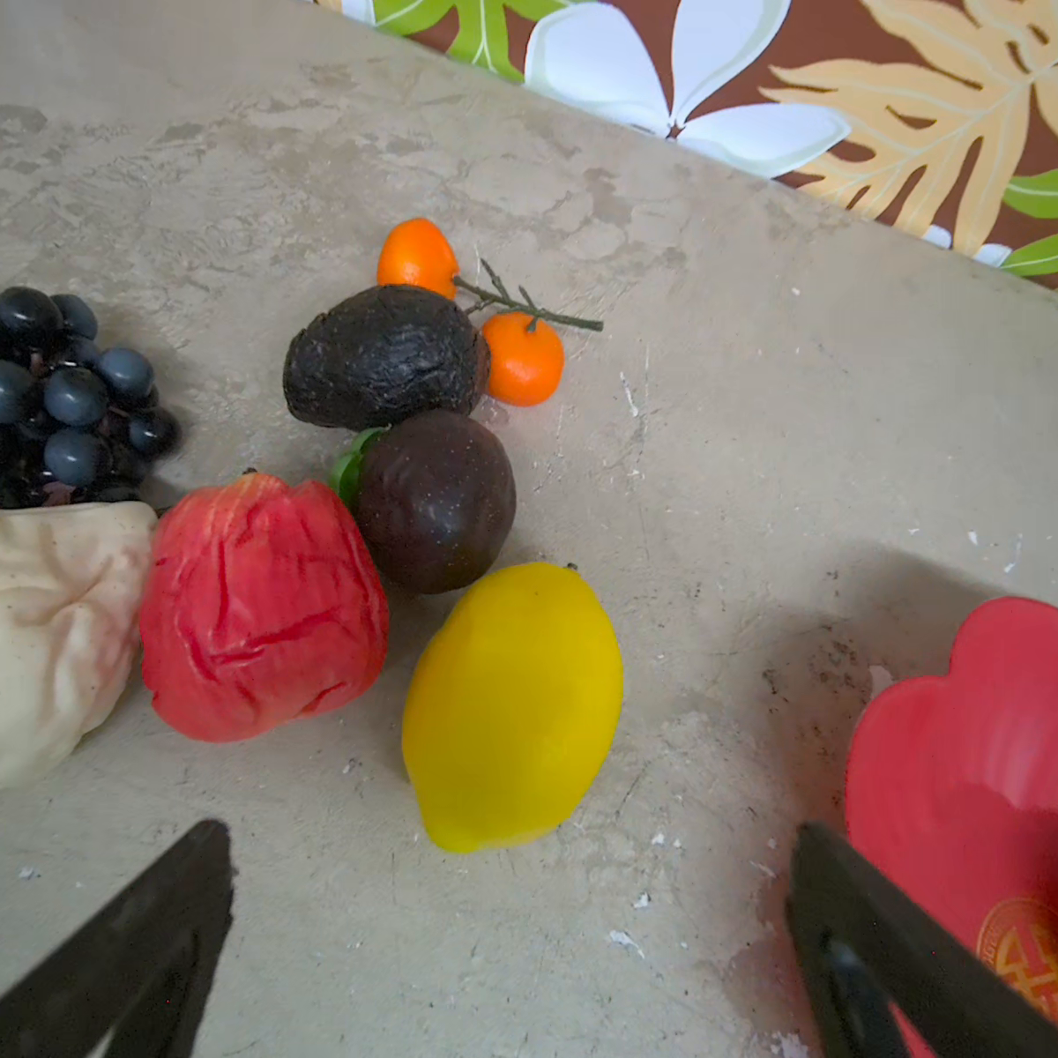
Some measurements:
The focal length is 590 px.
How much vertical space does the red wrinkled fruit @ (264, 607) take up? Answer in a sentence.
I'd say 0.069 m.
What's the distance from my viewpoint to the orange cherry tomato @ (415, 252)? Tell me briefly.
Looks like 0.256 m.
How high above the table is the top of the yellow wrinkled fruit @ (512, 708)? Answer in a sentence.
Its top is 0.058 m up.
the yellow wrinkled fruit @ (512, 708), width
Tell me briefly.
0.068 m
